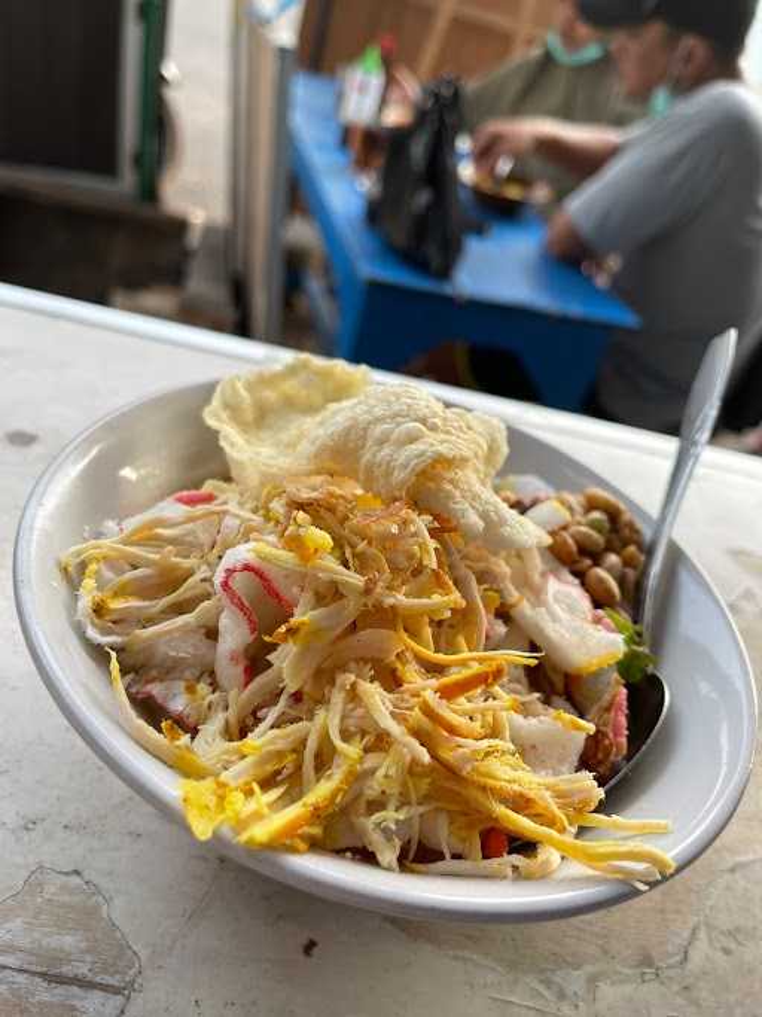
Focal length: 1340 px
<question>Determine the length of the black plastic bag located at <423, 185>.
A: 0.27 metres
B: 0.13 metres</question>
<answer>A</answer>
